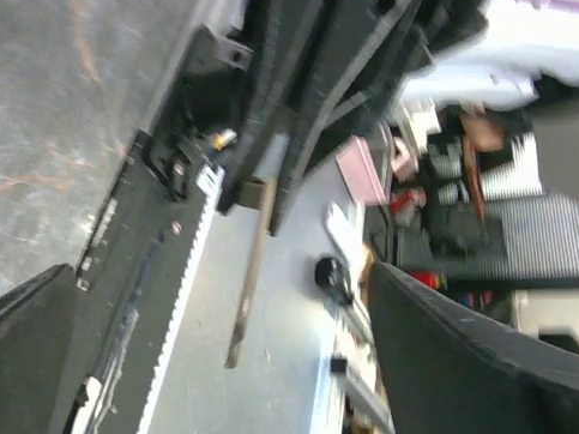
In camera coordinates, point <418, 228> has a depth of 12.3 feet.
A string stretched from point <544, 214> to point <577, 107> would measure 11.5 feet.
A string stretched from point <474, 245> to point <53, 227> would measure 12.3 feet.
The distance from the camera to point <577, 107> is 1.6 feet.
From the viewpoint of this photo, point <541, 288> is 12.4 feet away.
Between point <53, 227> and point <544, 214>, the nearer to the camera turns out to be point <53, 227>.
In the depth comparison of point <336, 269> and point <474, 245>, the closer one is point <336, 269>.
